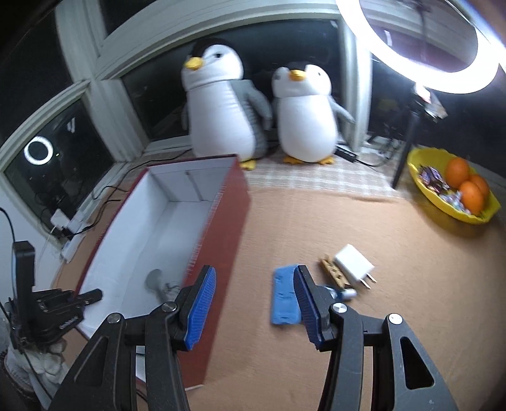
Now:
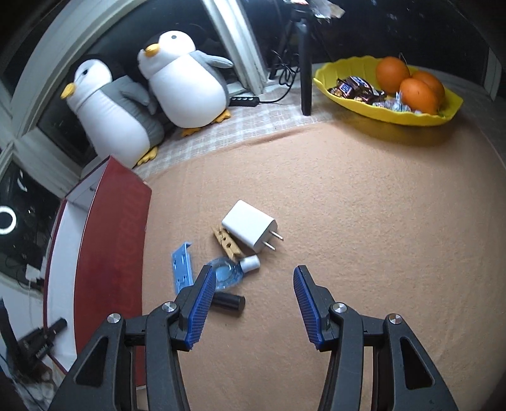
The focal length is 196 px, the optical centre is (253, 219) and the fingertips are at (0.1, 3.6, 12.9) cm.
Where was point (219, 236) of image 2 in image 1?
[330, 267]
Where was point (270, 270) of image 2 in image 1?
[358, 302]
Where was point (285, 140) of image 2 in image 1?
[378, 205]
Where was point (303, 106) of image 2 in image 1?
[394, 180]
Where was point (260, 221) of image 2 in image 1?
[364, 265]
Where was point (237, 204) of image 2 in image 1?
[347, 246]
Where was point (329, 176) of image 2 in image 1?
[404, 244]
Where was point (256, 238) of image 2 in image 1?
[360, 276]
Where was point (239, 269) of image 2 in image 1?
[339, 296]
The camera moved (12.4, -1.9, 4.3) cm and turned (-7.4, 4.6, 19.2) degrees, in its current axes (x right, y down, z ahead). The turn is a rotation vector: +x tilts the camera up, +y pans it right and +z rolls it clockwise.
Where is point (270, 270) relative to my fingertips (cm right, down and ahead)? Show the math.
Match in image 1: (358, 302)
Lens distortion: too large to triangulate
Estimated depth ≈ 18.7 cm
Right of the camera = (x - centre x) · depth / focal length = (270 - 253) · 18.7 / 196 = 1.6 cm
Down from the camera = (y - centre y) · depth / focal length = (270 - 219) · 18.7 / 196 = 4.9 cm
Offset = (right, down, depth) - fingertips = (1.6, 4.9, 18.7) - (0.1, 3.6, 12.9) = (1.5, 1.3, 5.8) cm
Would closing now pinch that exact spot? no
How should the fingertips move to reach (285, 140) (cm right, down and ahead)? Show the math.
Match in image 1: (378, 205)
Lens distortion: too large to triangulate
Estimated depth ≈ 25.6 cm
Right of the camera ≈ 4.4 cm
Down from the camera ≈ -11.1 cm
Offset = (right, down, depth) - fingertips = (4.4, -11.1, 25.6) - (0.1, 3.6, 12.9) = (4.3, -14.7, 12.7) cm
Would closing now pinch that exact spot? no
